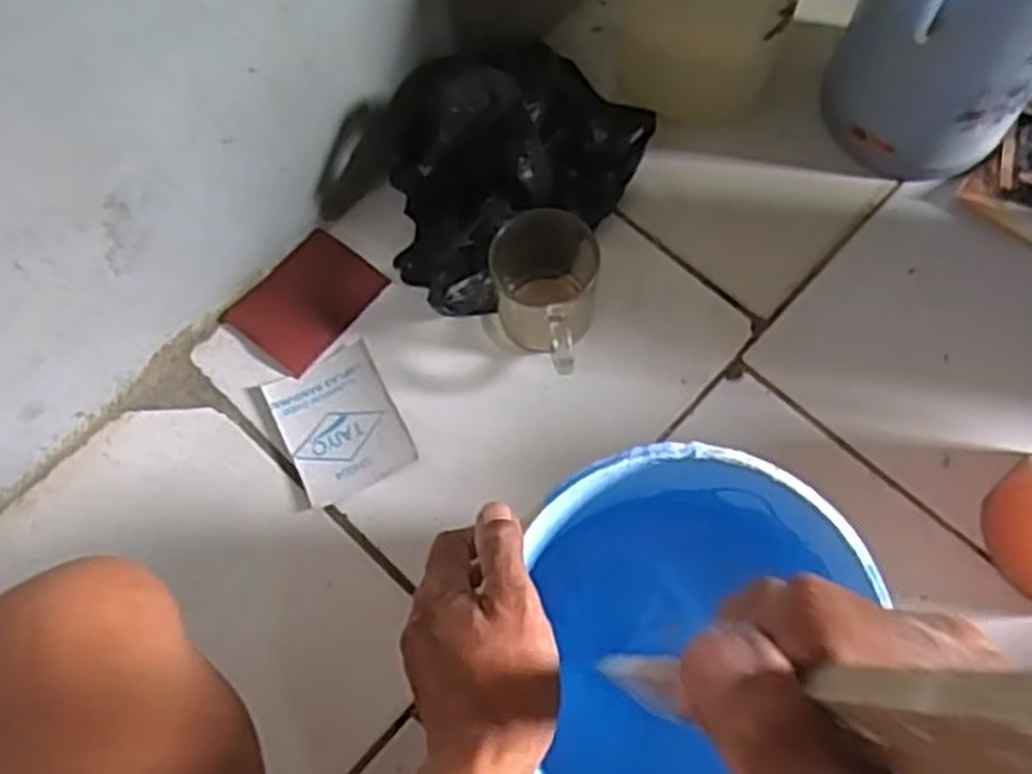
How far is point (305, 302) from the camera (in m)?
0.645
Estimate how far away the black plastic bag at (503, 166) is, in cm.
61.6
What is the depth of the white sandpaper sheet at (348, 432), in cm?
61.5
